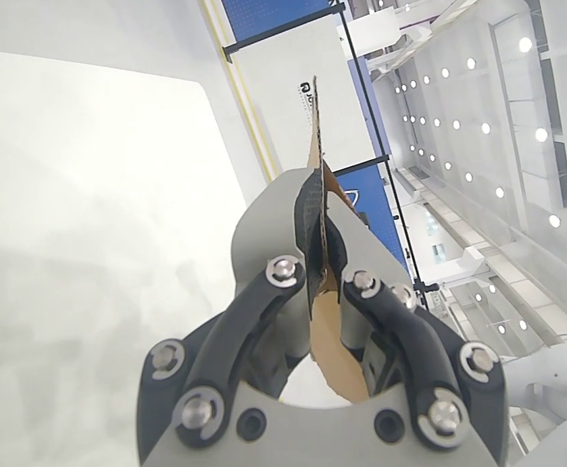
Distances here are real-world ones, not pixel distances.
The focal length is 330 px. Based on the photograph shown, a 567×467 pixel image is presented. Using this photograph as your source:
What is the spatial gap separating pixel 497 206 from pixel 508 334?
7.977 feet

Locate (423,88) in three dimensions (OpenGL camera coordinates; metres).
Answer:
(3.141, 3.260, -6.672)

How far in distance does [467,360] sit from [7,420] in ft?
0.972

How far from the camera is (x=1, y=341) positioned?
0.245 m

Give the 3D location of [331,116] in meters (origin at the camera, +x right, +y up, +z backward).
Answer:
(0.452, 1.118, -2.975)

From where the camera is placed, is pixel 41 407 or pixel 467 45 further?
pixel 467 45

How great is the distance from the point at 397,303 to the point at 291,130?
3.198m

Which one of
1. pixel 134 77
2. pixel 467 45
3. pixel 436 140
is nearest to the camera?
pixel 134 77

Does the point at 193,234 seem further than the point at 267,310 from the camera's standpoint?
Yes

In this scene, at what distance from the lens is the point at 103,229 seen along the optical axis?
1.180ft

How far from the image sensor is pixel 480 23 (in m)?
4.579

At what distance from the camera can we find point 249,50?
9.618 feet

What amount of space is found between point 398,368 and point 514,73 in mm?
6113

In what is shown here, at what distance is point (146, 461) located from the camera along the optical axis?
0.060 metres

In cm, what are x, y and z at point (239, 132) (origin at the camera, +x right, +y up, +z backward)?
(-37.6, 85.8, -273.9)

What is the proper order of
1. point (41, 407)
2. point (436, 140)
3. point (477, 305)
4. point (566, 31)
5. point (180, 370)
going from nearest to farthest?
point (180, 370), point (41, 407), point (566, 31), point (477, 305), point (436, 140)

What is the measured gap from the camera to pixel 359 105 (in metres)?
2.884

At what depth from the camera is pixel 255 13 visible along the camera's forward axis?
2792 millimetres

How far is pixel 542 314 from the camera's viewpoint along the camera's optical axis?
4.890 metres

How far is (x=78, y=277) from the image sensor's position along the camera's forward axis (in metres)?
0.320

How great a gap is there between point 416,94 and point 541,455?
7.695m

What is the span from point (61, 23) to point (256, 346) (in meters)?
1.618

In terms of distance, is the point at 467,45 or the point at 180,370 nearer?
the point at 180,370
